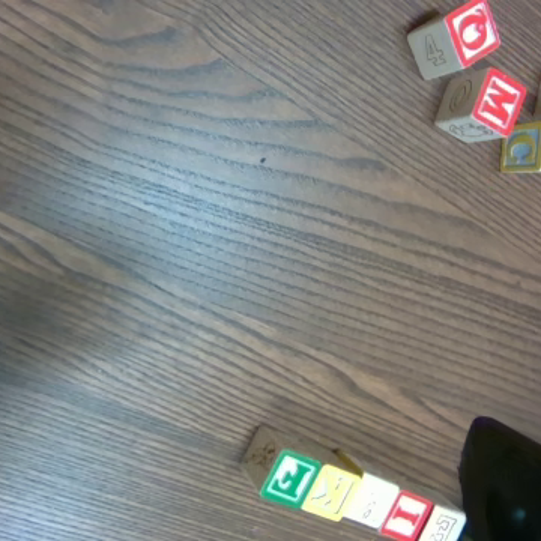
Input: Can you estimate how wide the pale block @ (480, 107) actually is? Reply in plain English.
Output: The pale block @ (480, 107) has a width of 4.2 cm.
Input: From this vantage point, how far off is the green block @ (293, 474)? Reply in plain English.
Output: The green block @ (293, 474) lies at roughly 27.1 cm from the camera.
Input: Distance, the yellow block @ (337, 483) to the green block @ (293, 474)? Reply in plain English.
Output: The direct distance between the yellow block @ (337, 483) and the green block @ (293, 474) works out to 3.0 cm.
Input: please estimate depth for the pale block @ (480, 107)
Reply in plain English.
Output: The range from the camera to the pale block @ (480, 107) is 27.3 cm.
